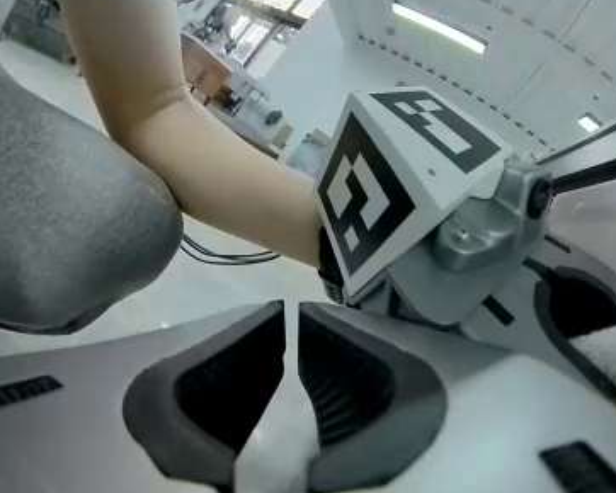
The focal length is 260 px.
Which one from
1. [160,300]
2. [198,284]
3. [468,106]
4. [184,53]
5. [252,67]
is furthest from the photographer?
[252,67]

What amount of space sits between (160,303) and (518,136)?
5415mm

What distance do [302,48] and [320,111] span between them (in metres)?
1.617

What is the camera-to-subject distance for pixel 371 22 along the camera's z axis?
336.9 centimetres

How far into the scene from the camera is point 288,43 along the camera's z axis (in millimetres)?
5006

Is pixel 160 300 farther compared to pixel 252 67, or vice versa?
pixel 252 67

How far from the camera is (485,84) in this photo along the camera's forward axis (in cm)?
312.6

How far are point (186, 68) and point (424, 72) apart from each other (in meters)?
4.224

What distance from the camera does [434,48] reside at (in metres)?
3.087

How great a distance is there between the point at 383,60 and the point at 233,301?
5226mm

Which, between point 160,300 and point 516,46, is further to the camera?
point 516,46

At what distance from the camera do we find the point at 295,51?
4.547 metres

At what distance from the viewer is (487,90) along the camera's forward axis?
3.248 metres

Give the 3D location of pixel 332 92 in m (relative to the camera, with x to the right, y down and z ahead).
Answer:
(0.540, -3.034, 4.515)

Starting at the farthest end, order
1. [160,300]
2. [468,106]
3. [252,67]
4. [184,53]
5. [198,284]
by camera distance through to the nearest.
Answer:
[252,67] → [468,106] → [184,53] → [198,284] → [160,300]

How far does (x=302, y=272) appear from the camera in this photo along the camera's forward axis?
5.034ft

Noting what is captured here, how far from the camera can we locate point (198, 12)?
5.354 m

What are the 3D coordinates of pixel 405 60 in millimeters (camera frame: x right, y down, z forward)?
(1977, -3446, 3937)

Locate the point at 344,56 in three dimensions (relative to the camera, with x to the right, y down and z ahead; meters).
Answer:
(0.820, -3.798, 4.293)

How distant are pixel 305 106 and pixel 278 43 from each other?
2294 millimetres

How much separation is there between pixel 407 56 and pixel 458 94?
3.916 ft

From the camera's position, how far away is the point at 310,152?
4.203 meters
